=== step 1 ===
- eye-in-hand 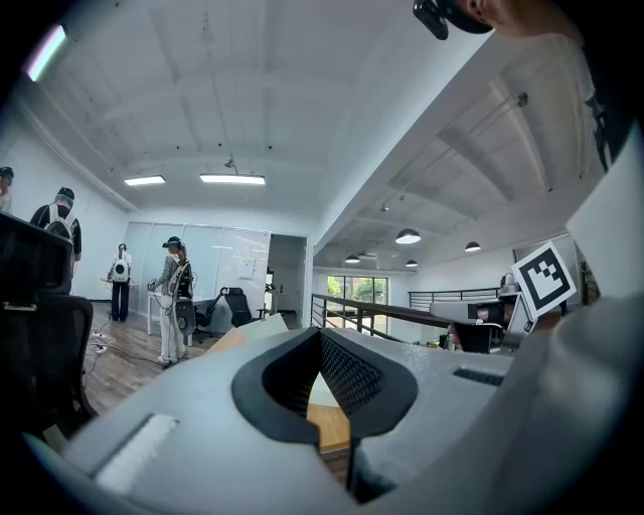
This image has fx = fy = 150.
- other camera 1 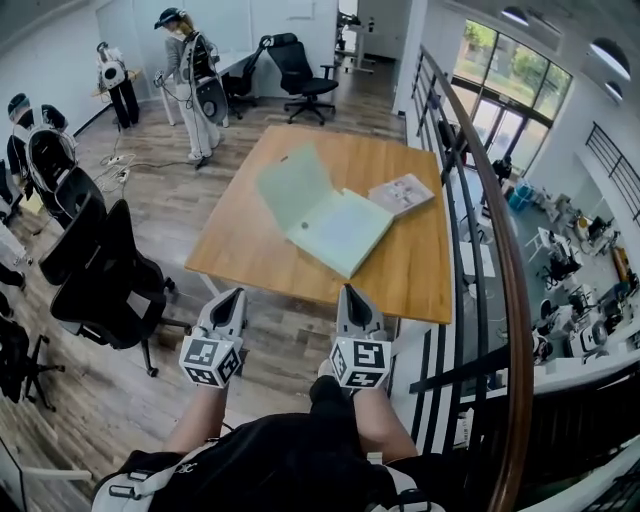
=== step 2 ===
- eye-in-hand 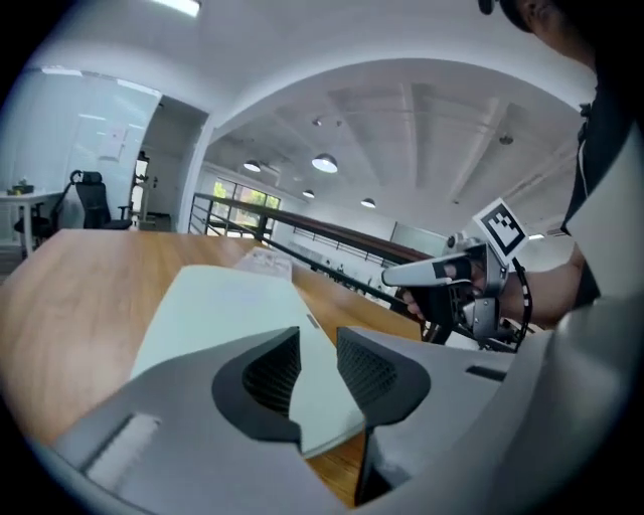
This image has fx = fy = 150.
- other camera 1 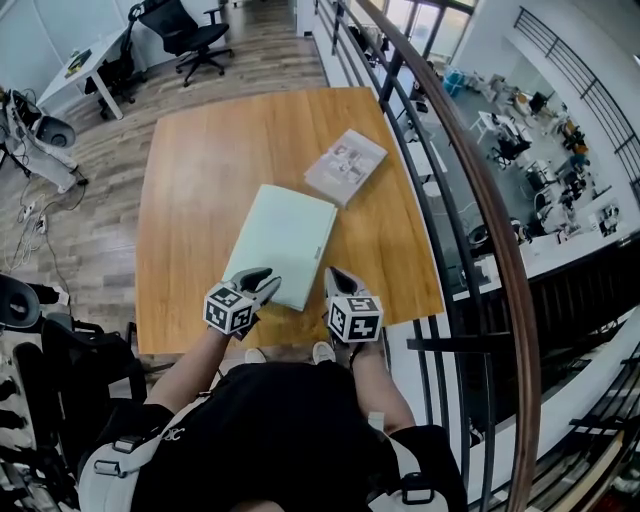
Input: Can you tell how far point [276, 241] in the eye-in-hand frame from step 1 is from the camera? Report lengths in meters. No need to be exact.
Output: 6.0 m
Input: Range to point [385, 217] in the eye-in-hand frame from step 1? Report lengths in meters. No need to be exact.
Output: 4.5 m
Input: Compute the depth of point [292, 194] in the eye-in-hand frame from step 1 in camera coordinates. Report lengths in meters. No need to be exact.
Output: 3.7 m
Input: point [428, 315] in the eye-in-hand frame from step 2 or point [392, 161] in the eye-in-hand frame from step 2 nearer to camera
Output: Point [428, 315] in the eye-in-hand frame from step 2
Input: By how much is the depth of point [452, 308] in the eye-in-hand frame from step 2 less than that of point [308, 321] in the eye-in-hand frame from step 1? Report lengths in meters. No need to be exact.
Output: 3.0 m
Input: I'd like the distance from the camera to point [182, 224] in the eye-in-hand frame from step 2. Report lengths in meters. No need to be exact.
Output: 2.0 m
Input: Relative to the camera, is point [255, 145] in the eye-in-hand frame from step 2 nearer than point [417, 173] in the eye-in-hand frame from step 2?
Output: No
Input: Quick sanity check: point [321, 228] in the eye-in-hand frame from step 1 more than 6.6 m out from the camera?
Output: No
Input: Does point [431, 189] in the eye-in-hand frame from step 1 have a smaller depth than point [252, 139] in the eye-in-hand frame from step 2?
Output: Yes
